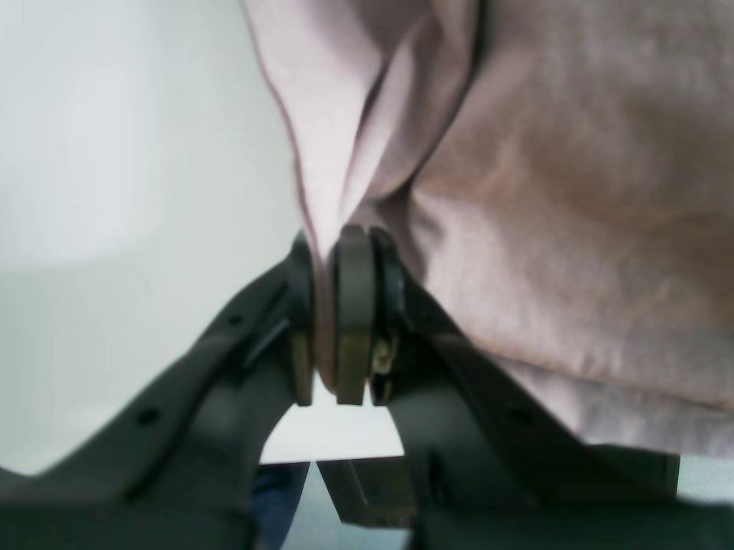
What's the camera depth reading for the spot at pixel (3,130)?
14.1 centimetres.
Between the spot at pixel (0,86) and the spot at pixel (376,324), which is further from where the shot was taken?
The spot at pixel (0,86).
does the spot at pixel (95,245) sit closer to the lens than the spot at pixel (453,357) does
Nope.
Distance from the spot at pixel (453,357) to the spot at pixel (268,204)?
9.0 centimetres.
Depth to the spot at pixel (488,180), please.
12.7 centimetres.
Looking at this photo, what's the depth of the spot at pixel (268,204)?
13.9 centimetres.
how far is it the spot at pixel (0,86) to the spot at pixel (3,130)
1.6 centimetres.
